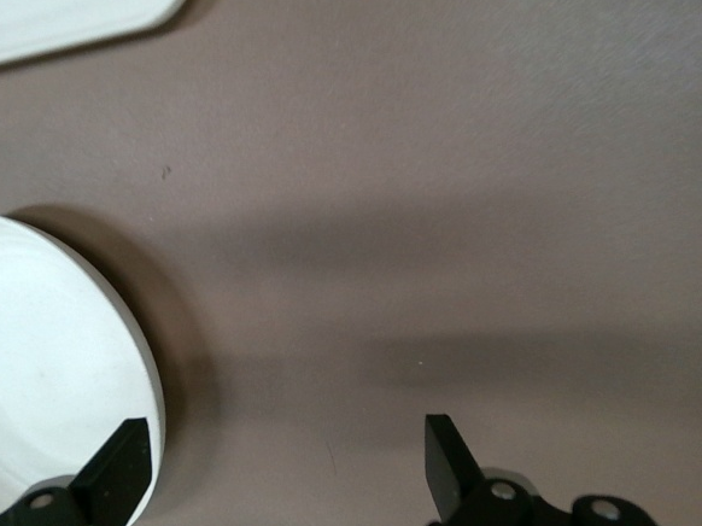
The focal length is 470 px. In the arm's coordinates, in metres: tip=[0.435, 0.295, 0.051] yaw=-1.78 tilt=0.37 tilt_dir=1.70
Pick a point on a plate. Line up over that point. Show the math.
Plate: at (41, 356)
Where the gripper would land: (335, 358)
Gap right in the picture ≈ -0.179 m
Gap up in the picture ≈ -0.024 m
Picture right, in the arm's axes = (cos(yaw), sin(yaw)) = (cos(-1.78), sin(-1.78)) = (-0.208, -0.978)
Picture up, in the arm's axes = (-sin(yaw), cos(yaw)) = (0.978, -0.208)
Move = gap right * picture right + gap up * picture up = -0.179 * (-0.208, -0.978) + (-0.024) * (0.978, -0.208) = (0.014, 0.180) m
New position = tip + move = (0.435, 0.295) + (0.014, 0.180) = (0.449, 0.475) m
Length of the move = sqrt(0.014^2 + 0.180^2) = 0.181 m
Lined up already (within 0.02 m)? 0.181 >= 0.02, so no
